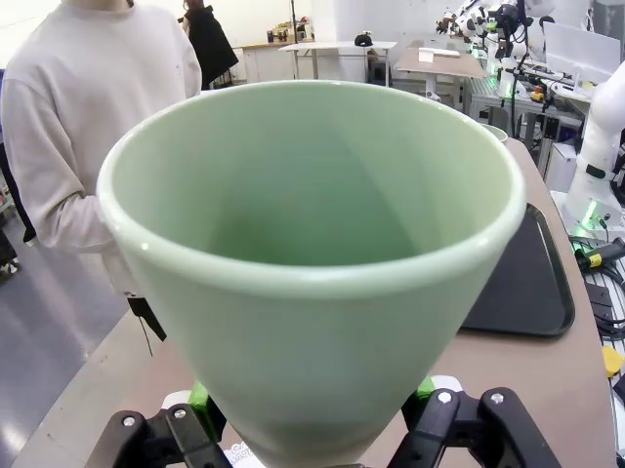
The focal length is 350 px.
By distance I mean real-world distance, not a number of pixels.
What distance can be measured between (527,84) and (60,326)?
3.50 metres

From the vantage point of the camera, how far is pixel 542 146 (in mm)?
1961

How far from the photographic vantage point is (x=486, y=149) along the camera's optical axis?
74 millimetres

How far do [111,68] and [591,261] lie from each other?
3.364 feet

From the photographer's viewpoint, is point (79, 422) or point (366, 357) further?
point (79, 422)

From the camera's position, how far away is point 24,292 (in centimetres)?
188.0

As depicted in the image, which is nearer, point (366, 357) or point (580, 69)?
point (366, 357)

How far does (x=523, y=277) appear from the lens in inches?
18.55

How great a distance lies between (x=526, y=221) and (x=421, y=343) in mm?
645

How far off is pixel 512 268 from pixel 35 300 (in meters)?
2.54

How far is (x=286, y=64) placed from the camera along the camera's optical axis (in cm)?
398.0

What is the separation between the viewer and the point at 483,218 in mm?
76

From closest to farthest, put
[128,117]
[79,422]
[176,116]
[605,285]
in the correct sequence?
1. [176,116]
2. [128,117]
3. [605,285]
4. [79,422]

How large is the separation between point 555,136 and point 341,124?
2482 millimetres

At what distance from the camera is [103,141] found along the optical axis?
0.49 meters

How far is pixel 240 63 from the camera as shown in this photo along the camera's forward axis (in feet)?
14.61

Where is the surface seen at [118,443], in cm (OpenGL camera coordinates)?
(-5.3, -5.6, -7.6)

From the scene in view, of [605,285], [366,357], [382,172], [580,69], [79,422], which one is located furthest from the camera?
[580,69]

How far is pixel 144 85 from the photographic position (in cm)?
53.2

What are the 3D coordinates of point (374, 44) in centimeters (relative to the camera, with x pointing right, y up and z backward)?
(61.8, 186.4, -302.8)

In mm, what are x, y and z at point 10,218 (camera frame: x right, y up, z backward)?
(-3182, 202, -2791)

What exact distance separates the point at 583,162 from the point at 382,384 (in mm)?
970

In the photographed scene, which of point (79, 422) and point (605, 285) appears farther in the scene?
point (79, 422)
